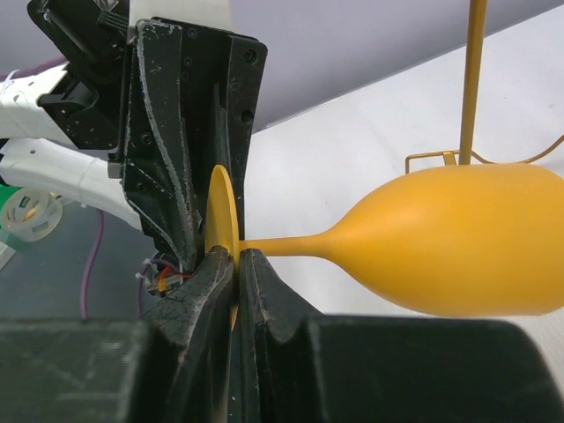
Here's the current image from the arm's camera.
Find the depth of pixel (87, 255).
Close to 64.6 cm.

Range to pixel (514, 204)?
I'd say 17.8 cm.

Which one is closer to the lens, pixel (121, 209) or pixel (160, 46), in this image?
Going with pixel (160, 46).

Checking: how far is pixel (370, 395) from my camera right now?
Estimated at 3.1 cm.

